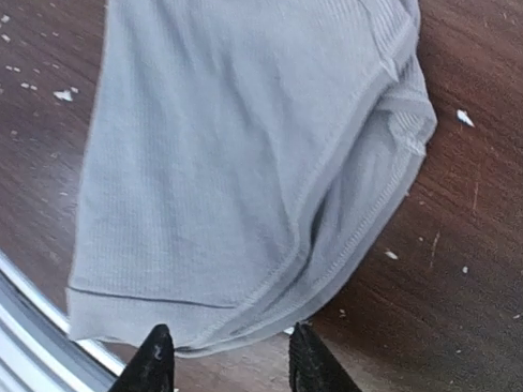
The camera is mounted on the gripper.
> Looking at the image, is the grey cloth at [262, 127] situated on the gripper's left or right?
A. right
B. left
A
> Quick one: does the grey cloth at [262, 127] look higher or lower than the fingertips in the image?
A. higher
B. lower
A
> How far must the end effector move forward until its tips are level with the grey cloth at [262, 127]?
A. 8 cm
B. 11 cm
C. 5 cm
A
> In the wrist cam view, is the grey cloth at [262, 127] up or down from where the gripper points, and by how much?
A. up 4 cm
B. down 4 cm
A
